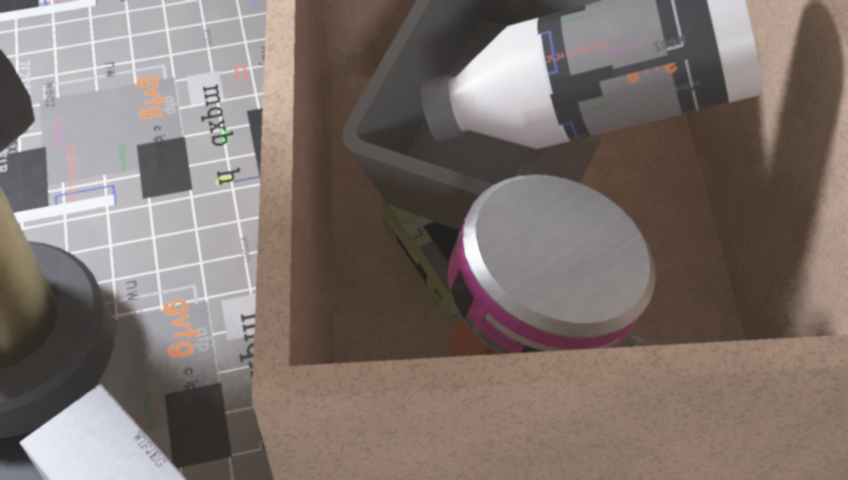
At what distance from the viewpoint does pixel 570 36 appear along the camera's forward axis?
50.4 cm

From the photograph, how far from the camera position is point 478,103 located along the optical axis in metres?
0.52

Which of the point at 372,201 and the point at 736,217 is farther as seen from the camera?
the point at 372,201

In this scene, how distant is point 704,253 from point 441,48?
0.20m

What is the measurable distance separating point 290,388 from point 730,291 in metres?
0.36

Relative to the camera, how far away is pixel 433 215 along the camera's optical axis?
2.021 feet

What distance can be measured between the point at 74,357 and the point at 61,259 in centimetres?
6.8

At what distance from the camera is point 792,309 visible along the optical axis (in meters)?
0.57

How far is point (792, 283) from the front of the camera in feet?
1.86

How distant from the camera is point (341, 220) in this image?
707mm

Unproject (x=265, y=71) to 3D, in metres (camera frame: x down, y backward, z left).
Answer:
(-0.071, -0.480, 0.067)

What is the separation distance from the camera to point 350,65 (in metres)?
0.77

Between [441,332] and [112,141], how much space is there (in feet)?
0.87

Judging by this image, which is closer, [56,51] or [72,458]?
[72,458]

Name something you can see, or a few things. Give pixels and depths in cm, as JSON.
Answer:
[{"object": "can", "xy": [549, 268], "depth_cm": 47.0}]

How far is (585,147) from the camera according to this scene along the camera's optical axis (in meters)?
0.60

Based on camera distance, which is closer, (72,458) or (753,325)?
(72,458)

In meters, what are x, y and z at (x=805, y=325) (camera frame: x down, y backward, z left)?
(0.041, -0.553, -0.185)
